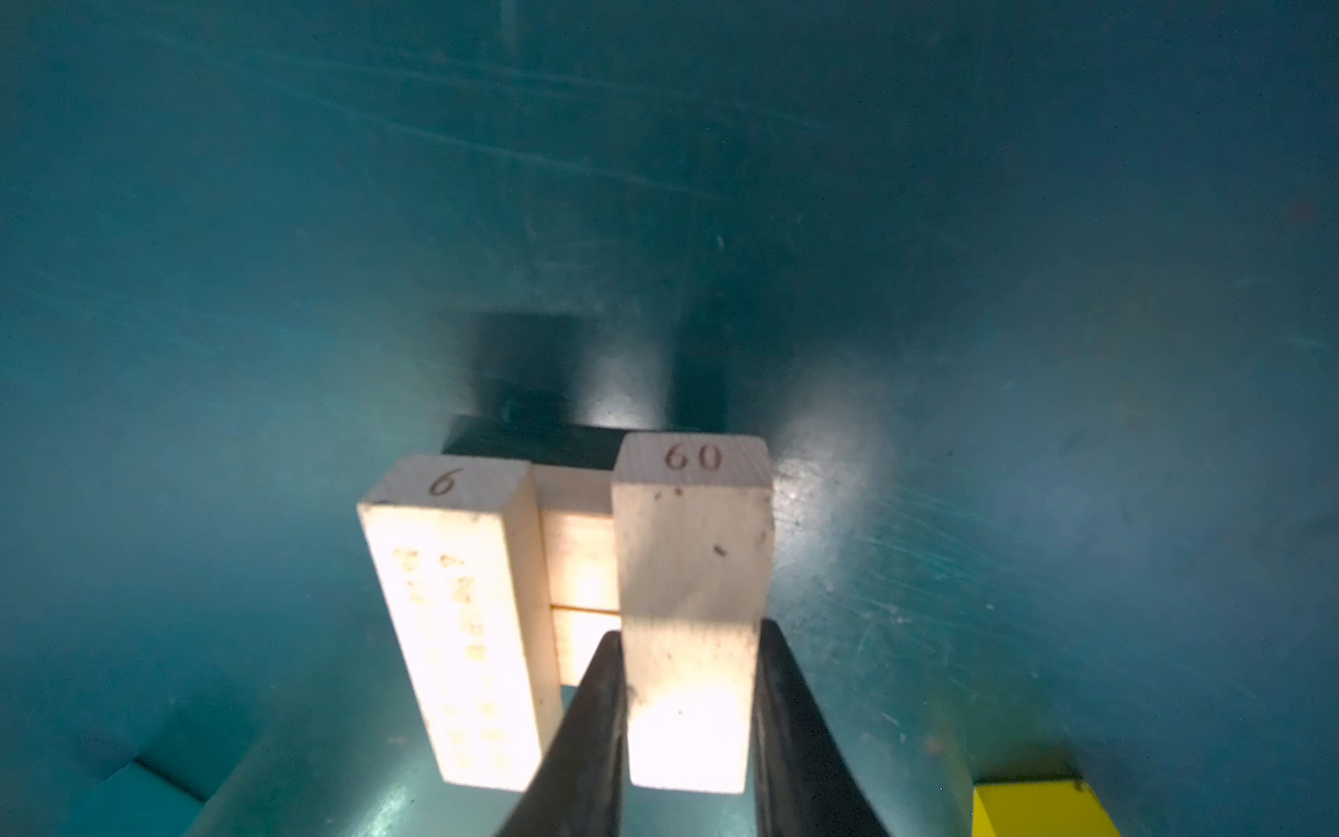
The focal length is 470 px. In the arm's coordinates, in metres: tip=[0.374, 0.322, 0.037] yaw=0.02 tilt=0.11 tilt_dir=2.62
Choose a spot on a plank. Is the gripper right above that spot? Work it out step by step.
Plank: at (690, 495)
Going straight down, the gripper lands at: (667, 654)
Gap right in the picture ≈ 0.005 m
Gap up in the picture ≈ 0.042 m
Picture right, in the arm's axes = (cos(yaw), sin(yaw)) = (cos(0.02), sin(0.02)) = (1.000, 0.020)
Picture up, in the arm's axes = (-sin(yaw), cos(yaw)) = (-0.020, 1.000)
Move = gap right × picture right + gap up × picture up = 0.005 × (1.000, 0.020) + 0.042 × (-0.020, 1.000) = (0.004, 0.042) m
New position = tip + move = (0.374, 0.322) + (0.004, 0.042) = (0.378, 0.364) m
Length of the move = √(0.004² + 0.042²) = 0.042 m
Lined up (within 0.02 m)? 0.042 ≥ 0.02, so no
